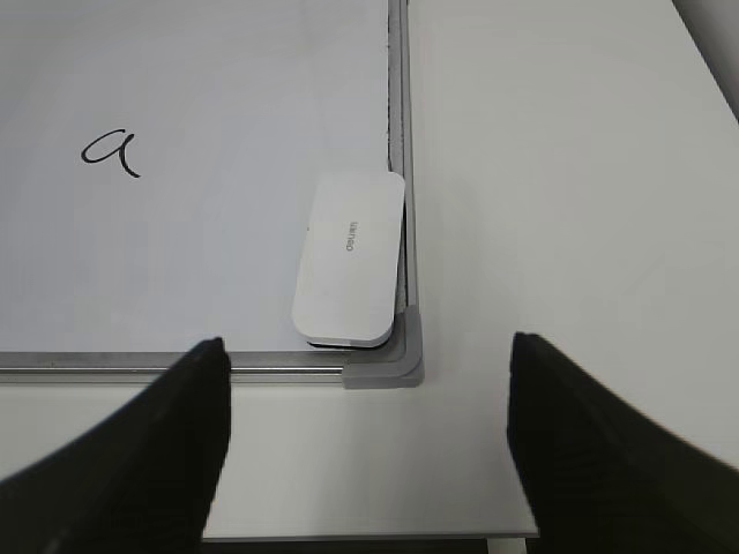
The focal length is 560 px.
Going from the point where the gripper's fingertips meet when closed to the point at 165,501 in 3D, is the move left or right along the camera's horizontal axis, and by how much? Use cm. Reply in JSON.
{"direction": "left", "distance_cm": 3.0}

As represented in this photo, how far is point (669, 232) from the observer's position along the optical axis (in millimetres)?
372

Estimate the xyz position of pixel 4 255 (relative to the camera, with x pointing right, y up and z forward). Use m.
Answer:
(-0.248, 0.000, 0.385)

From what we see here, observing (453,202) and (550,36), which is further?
(550,36)

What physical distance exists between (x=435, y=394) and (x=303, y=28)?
365 mm

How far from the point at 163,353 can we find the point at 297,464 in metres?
0.105

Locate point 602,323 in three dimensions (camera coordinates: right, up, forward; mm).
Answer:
(136, -40, 337)

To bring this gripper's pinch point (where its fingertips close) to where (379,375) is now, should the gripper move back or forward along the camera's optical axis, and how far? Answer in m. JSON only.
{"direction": "forward", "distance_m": 0.193}

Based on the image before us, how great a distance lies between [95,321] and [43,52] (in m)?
0.312

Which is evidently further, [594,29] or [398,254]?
[594,29]

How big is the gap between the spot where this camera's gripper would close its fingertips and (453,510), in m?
0.198

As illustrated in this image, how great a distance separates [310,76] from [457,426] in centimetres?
31.5

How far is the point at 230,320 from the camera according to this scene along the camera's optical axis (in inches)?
13.64

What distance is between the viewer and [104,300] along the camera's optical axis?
14.16 inches

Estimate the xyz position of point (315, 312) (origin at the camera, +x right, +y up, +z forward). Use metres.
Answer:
(-0.033, -0.033, 0.328)

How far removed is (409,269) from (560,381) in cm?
26.1

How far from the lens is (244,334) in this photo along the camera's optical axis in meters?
0.340

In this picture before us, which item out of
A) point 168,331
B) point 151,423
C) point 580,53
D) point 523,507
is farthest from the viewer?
point 580,53

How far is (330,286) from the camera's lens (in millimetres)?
338

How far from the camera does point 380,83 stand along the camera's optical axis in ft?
1.533

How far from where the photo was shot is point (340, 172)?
1.314 feet

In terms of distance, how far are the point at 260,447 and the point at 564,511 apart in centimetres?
24.2

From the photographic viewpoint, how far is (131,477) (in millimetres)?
74

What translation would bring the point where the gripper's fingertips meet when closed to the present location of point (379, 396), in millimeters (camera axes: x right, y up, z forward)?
(5, -54, 199)

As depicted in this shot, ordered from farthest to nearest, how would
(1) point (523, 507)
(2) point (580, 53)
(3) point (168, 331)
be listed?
(2) point (580, 53) → (3) point (168, 331) → (1) point (523, 507)

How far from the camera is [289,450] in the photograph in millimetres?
305

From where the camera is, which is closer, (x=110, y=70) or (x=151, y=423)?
(x=151, y=423)
